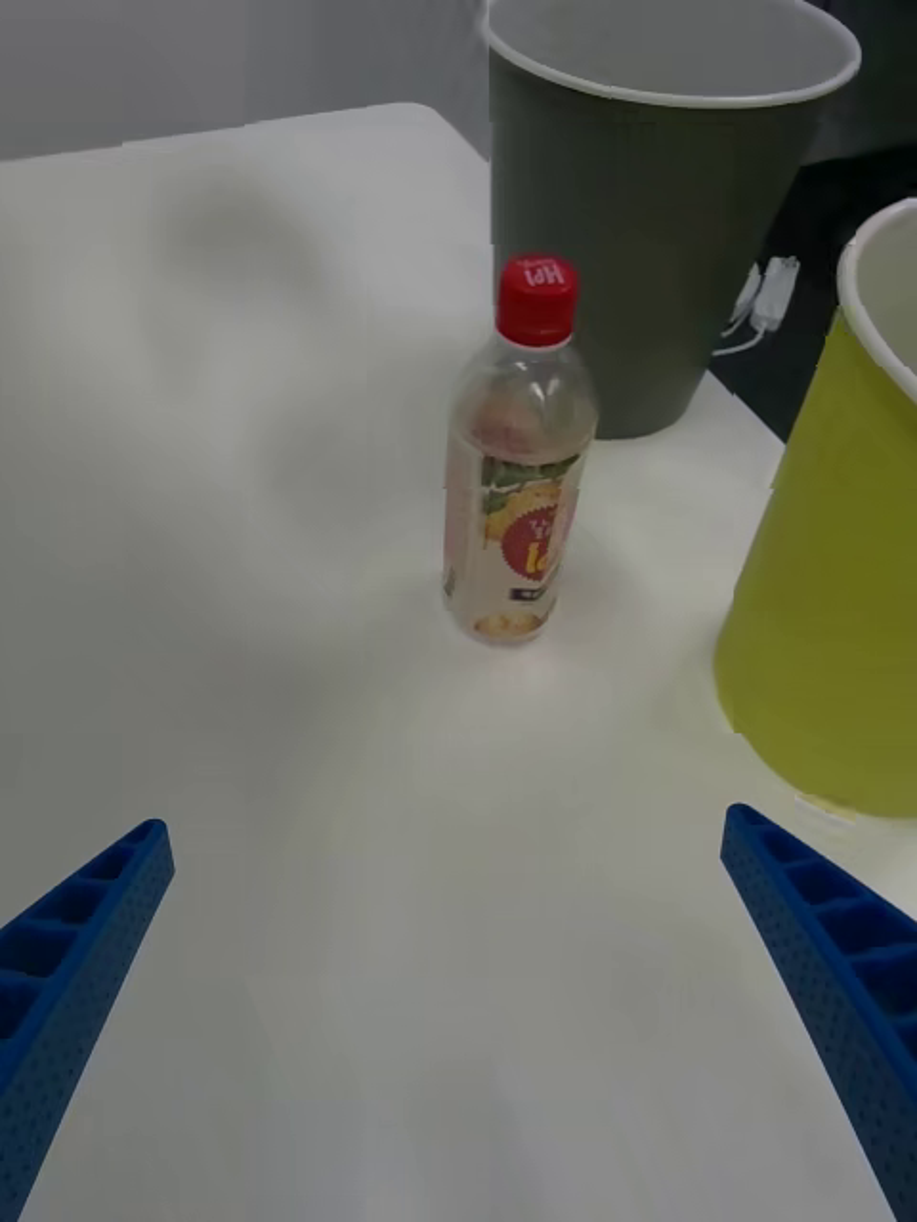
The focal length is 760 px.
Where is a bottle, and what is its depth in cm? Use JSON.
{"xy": [520, 430], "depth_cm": 31.7}
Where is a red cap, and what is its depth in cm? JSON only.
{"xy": [533, 298], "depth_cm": 28.2}
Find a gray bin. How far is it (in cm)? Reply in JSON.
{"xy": [663, 159], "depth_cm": 37.6}
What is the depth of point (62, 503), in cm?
49.1
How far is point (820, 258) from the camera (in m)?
2.14
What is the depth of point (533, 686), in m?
0.42
